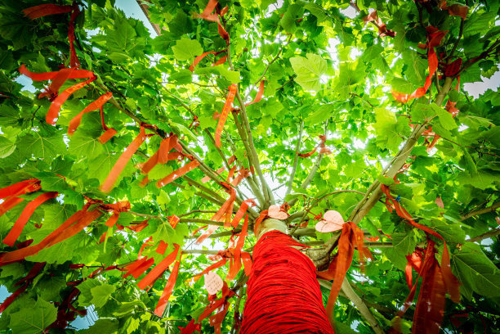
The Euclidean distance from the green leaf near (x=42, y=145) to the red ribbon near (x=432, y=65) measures 53.0 inches.
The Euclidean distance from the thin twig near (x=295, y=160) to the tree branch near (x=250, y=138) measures 22.9 inches.
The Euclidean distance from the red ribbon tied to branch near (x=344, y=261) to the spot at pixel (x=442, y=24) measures 33.0 inches.
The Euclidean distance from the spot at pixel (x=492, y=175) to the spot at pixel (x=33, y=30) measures 58.0 inches.
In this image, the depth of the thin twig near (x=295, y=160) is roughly 67.7 inches.
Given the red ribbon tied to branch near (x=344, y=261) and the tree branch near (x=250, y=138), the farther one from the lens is the tree branch.
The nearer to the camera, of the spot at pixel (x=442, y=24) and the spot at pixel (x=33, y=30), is the spot at pixel (x=33, y=30).
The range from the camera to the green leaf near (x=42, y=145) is 33.9 inches.
